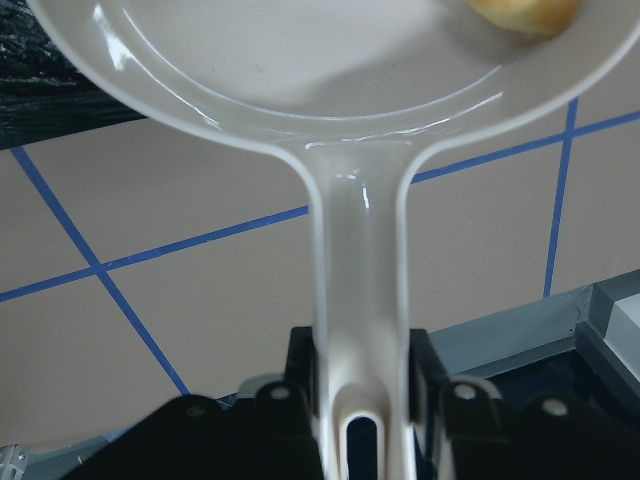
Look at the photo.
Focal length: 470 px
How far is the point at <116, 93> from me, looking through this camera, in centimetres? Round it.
14 centimetres.
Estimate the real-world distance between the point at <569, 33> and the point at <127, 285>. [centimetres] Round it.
42 centimetres.
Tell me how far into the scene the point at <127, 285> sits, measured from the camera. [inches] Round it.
18 inches.
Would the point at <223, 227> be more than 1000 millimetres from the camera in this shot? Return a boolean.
False
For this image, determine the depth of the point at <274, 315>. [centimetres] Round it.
52 centimetres.
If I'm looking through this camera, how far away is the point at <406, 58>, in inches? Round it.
7 inches.
